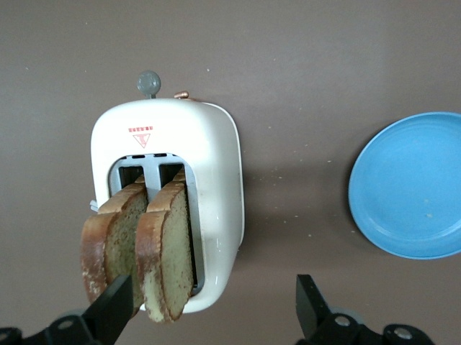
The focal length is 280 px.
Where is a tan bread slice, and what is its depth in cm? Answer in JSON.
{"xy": [163, 259], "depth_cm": 21.1}
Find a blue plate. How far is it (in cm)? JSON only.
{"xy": [405, 181], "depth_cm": 38.2}
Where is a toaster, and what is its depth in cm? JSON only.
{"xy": [153, 136], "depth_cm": 25.4}
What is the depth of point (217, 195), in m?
0.27
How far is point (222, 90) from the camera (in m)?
0.40
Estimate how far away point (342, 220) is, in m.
0.41
